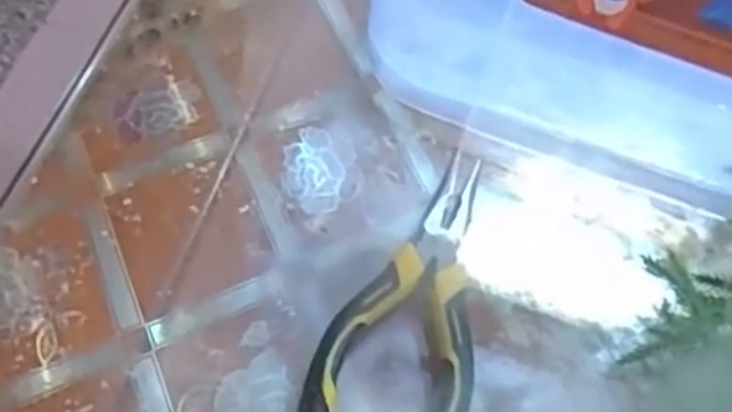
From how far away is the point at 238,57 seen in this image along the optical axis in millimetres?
456

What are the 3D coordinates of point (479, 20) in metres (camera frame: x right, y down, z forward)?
(0.060, -0.101, 0.483)

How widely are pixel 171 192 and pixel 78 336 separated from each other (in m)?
0.083

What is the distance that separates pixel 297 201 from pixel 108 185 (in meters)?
0.092

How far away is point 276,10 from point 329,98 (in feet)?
0.221

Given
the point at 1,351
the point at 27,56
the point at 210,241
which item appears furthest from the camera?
the point at 27,56

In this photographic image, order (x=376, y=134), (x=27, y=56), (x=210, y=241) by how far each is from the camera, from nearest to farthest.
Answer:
(x=210, y=241) < (x=376, y=134) < (x=27, y=56)

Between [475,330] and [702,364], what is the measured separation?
0.095 metres

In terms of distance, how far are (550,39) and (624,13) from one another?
0.144 metres

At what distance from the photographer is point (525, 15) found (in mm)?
492

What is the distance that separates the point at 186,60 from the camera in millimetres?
453

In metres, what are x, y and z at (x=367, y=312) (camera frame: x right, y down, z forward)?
(0.000, 0.046, 0.382)

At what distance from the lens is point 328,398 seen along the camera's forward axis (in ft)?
1.192

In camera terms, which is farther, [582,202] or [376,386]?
[582,202]

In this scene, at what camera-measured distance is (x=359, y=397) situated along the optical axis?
38.6cm

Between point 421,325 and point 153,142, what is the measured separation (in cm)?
16.0

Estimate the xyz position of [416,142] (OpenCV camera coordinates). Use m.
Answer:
(0.024, -0.033, 0.453)

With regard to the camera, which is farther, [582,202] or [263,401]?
[582,202]

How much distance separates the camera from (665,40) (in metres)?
0.358

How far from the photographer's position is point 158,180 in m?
0.412

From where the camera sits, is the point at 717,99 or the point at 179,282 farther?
the point at 717,99

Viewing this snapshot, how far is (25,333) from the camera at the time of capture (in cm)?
36.4

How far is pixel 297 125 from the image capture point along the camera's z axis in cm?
44.7
